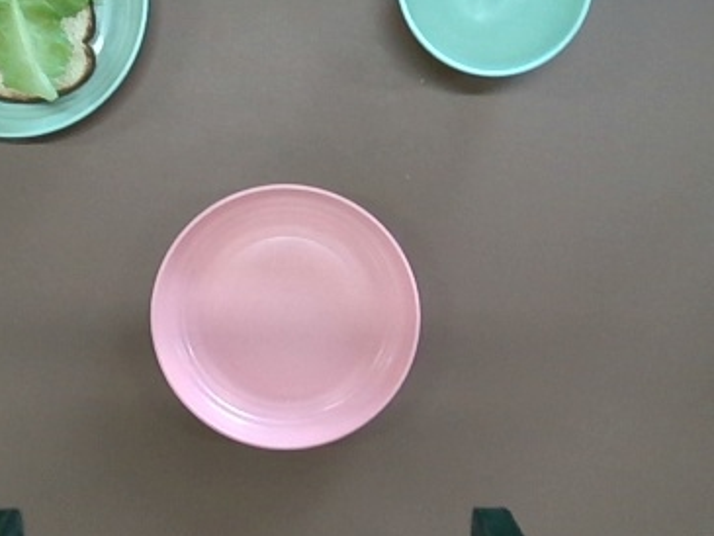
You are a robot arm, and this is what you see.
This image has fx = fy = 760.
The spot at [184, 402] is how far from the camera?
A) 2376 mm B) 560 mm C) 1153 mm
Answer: B) 560 mm
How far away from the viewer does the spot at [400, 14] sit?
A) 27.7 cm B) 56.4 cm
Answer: B) 56.4 cm
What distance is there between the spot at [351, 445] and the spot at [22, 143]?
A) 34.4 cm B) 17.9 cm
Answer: A) 34.4 cm
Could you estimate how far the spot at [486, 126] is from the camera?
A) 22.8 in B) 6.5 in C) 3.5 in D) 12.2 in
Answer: A) 22.8 in
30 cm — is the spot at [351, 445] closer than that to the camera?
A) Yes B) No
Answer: B) No
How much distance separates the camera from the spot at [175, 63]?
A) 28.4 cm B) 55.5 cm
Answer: B) 55.5 cm
